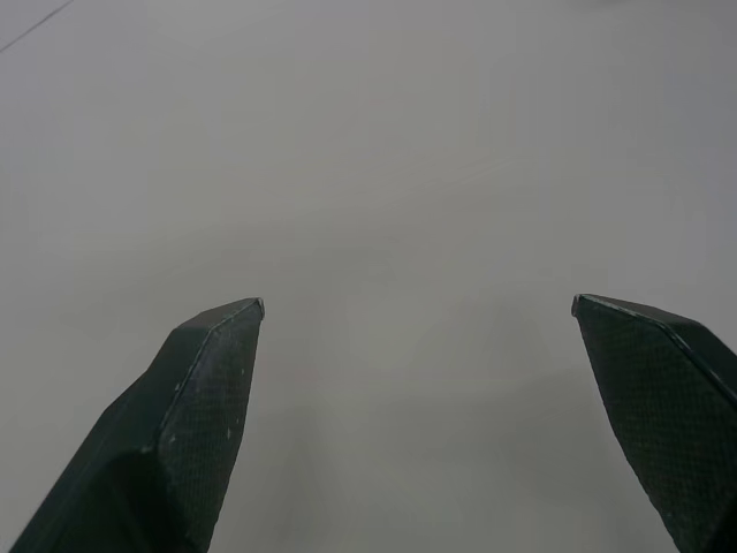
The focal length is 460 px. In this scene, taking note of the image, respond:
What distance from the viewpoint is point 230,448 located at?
7.7 cm

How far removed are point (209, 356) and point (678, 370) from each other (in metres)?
0.071

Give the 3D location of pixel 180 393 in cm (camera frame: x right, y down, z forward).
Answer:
(-2.5, 1.6, 6.1)

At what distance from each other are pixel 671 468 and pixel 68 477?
8.5 cm

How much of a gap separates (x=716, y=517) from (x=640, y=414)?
0.059 feet

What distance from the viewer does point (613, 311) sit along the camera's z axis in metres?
0.085

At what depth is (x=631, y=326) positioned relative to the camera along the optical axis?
0.079m

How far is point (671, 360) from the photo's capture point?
0.069m

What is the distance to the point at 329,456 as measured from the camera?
0.098 metres

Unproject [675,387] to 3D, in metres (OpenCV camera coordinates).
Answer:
(0.046, 0.017, 0.068)

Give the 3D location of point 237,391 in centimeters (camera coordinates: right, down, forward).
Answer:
(-2.4, 2.1, 8.2)

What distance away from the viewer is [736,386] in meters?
0.061

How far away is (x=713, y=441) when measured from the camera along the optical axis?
0.061 metres

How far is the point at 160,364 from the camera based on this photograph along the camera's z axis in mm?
65

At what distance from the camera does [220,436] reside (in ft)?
0.239
